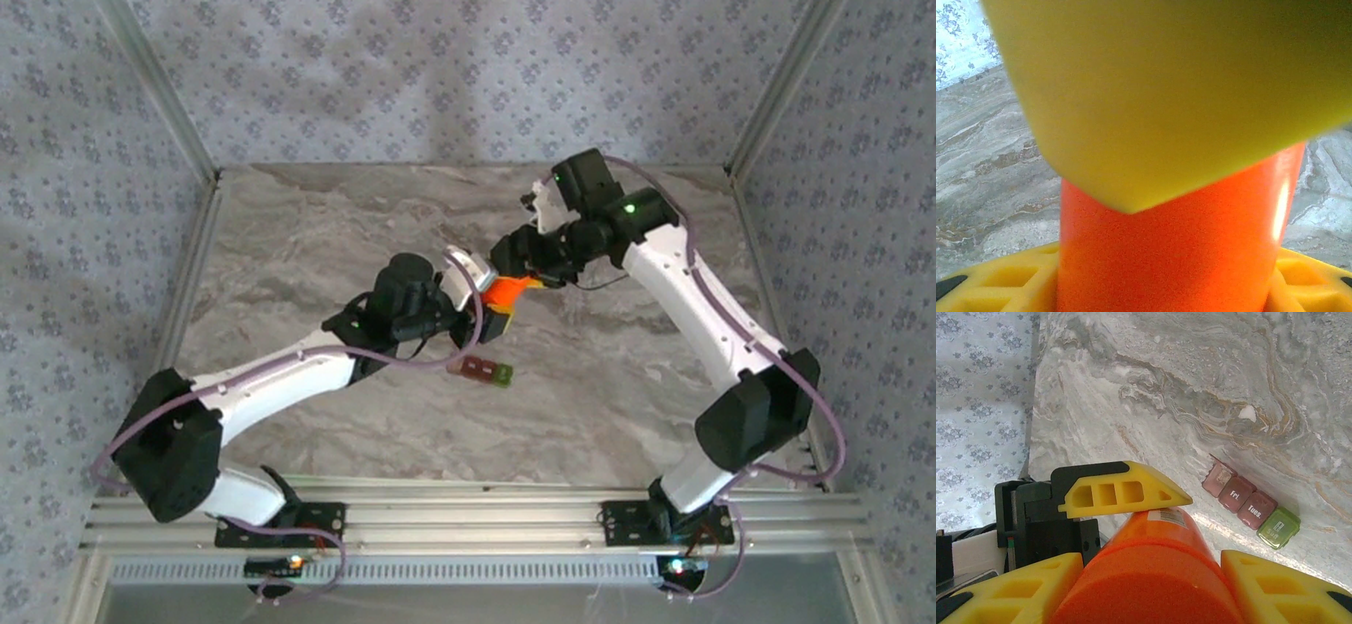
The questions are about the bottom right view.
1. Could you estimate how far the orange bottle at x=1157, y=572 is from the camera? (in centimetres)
about 6.4 centimetres
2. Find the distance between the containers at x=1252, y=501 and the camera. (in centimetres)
about 28.8 centimetres
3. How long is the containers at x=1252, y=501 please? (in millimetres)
about 42 millimetres
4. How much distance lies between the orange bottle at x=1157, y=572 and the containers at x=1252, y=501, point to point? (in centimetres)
about 25.4 centimetres
